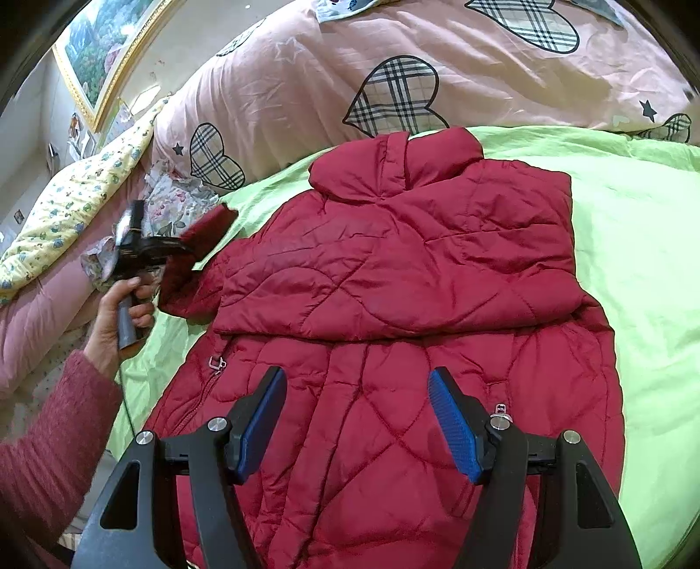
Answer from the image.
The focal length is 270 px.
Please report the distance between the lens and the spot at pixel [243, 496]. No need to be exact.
About 7in.
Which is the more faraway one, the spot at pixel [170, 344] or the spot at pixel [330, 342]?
I think the spot at pixel [170, 344].
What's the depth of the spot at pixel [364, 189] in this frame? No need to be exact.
14in or so.
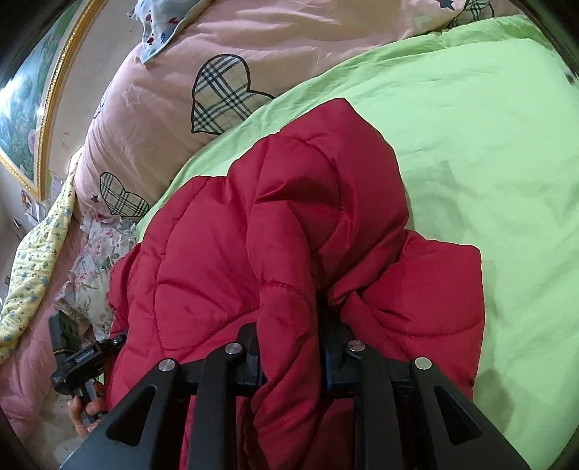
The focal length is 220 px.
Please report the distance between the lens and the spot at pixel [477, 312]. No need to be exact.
About 3in.
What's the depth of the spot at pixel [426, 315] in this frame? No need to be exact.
3in or so.
